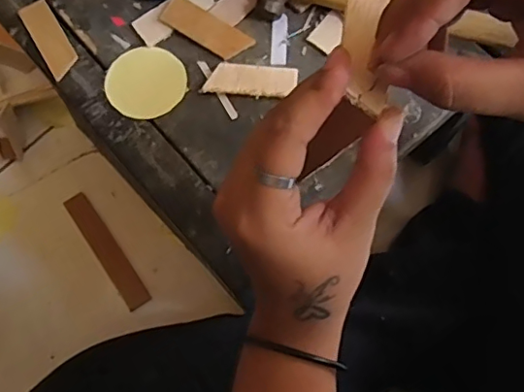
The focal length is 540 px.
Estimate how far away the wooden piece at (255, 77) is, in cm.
36.5
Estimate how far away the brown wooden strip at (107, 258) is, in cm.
54.2
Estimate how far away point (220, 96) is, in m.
0.364
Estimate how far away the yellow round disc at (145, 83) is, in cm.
36.7
